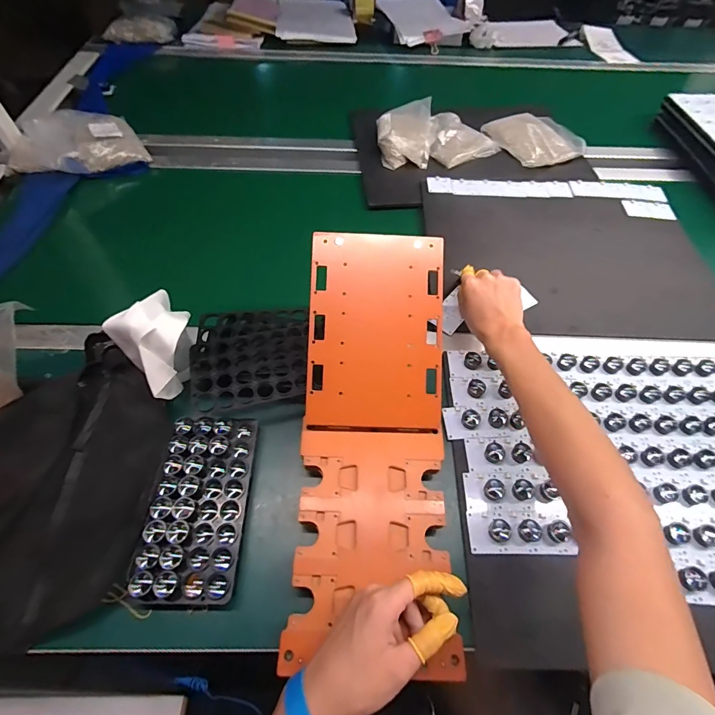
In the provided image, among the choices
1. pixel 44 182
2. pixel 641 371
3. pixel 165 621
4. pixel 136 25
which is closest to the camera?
pixel 165 621

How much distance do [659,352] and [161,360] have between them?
0.695 metres

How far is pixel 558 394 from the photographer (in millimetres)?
392

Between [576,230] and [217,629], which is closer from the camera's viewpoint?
[217,629]

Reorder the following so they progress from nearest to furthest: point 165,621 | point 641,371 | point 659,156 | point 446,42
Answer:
point 165,621 < point 641,371 < point 659,156 < point 446,42

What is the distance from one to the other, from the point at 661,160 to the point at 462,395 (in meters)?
0.808

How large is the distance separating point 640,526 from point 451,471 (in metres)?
0.211

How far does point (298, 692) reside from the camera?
1.029 feet

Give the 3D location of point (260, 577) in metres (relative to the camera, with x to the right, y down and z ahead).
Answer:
(-0.106, 0.239, 0.420)

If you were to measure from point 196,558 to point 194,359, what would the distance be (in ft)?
0.750

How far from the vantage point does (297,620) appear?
369 millimetres

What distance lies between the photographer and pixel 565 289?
2.743 ft

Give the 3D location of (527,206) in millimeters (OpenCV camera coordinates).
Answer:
(335, -299, 762)

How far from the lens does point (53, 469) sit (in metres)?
0.434

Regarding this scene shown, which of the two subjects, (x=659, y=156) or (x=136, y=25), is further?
(x=136, y=25)

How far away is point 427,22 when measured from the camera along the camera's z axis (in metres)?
1.153

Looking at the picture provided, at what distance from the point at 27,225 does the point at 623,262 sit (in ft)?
3.678

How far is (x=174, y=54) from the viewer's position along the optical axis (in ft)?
3.533

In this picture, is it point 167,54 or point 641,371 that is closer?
point 641,371

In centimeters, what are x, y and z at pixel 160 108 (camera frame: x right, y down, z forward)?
(-58.1, -73.3, 113.7)

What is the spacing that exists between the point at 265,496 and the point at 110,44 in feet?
4.233

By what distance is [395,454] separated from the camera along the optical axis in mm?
452

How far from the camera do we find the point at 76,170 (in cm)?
73.3
